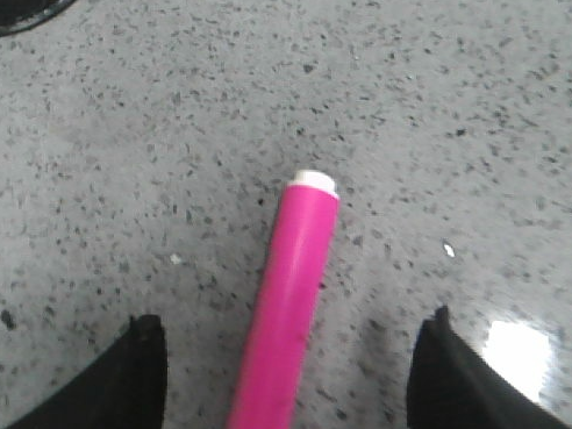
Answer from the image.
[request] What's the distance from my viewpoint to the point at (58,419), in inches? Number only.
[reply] 3
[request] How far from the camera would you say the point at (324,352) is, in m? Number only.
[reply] 0.16
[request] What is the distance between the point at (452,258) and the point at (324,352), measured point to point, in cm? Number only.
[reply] 4
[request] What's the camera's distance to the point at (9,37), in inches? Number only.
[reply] 8
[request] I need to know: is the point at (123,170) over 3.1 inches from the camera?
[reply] Yes.
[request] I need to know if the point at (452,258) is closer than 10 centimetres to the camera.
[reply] No.
